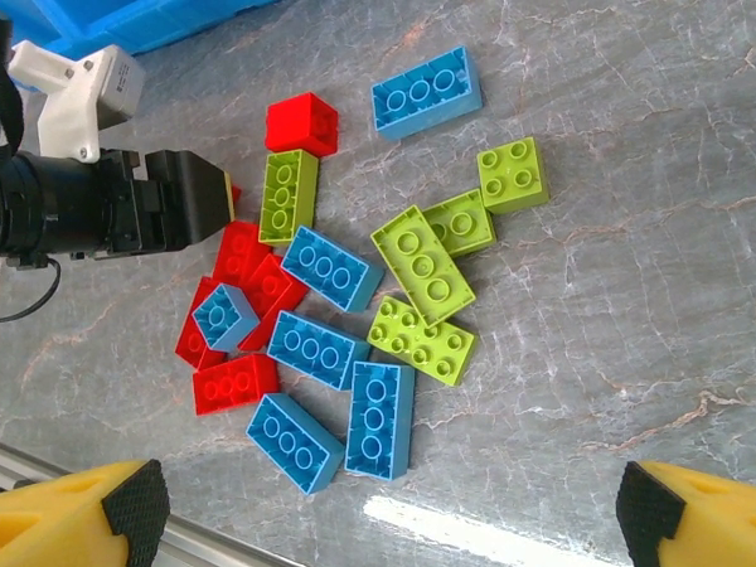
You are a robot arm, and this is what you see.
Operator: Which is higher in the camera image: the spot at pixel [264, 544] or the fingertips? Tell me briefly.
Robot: In the camera image, the fingertips appear higher than the spot at pixel [264, 544].
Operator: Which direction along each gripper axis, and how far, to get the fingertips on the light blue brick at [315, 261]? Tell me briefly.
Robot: Move 4.8 cm left, 4.5 cm down and 22.8 cm forward.
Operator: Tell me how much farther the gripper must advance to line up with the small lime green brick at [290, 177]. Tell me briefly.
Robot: Something like 27.3 cm.
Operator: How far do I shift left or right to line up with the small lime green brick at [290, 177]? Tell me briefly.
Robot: 6.9 cm left.
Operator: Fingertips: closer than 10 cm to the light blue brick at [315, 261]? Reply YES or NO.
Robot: NO.
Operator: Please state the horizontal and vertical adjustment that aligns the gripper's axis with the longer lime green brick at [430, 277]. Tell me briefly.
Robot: Move 2.3 cm right and 3.9 cm down.
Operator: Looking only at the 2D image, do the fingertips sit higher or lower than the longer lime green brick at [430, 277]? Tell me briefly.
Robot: In the 2D image, the fingertips appear lower than the longer lime green brick at [430, 277].
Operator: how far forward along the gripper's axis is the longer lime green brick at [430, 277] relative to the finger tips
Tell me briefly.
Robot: 18.7 cm from the fingertips.
